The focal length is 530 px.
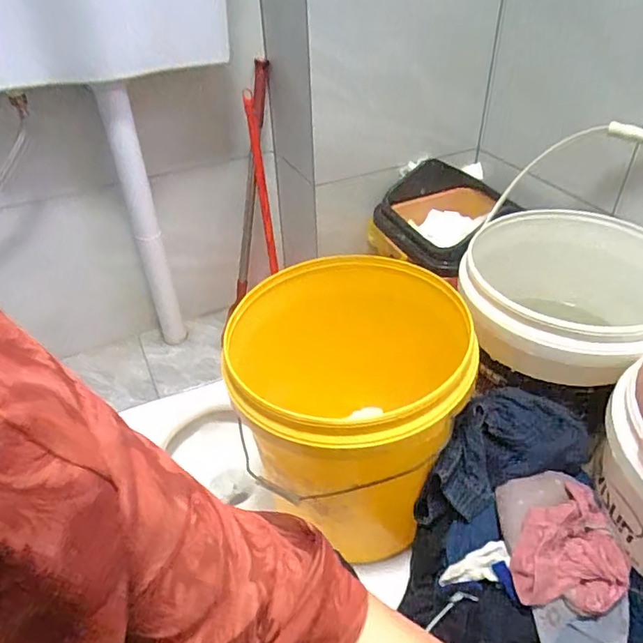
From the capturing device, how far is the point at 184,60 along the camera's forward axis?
2.508 feet

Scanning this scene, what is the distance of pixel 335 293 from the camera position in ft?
2.67

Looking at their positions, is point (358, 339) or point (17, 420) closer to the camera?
point (17, 420)

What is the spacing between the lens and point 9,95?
0.77 metres

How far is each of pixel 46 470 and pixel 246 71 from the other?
0.88 m

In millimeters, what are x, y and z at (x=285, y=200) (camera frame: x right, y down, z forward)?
(-73, -247, 1071)

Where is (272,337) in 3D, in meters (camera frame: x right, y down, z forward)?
(-0.086, 0.029, 0.919)

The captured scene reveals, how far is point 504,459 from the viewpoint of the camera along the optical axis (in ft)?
2.14

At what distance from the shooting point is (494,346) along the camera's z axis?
2.291 ft

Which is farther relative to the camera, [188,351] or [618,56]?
[188,351]

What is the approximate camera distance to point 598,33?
0.53 m

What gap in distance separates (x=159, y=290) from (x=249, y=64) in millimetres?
468

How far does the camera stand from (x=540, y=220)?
0.81 m

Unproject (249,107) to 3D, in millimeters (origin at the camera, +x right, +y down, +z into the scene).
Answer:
(-125, -370, 910)

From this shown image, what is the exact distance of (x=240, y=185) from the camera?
101.2cm

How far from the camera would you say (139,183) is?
36.28 inches

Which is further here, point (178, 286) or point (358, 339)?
point (178, 286)

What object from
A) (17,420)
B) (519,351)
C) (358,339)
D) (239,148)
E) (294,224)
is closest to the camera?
(17,420)

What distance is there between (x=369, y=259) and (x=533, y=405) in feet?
0.95

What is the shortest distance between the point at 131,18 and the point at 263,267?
20.65 inches

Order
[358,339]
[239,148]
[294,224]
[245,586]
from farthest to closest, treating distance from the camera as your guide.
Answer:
[294,224] > [239,148] > [358,339] > [245,586]

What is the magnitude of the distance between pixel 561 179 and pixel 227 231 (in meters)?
0.63

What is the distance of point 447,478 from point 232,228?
662mm
